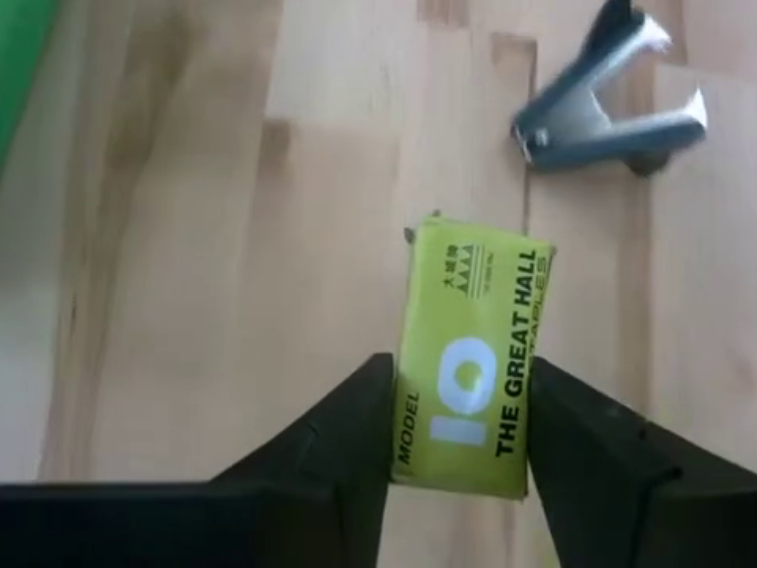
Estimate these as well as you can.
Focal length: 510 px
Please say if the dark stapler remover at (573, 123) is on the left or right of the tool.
right

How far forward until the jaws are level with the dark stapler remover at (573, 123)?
0.083 m

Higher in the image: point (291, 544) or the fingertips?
the fingertips

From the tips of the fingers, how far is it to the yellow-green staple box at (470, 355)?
0.017 m

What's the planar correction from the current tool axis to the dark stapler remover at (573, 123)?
right 0.044 m, up 0.049 m

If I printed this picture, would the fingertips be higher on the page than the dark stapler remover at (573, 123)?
no

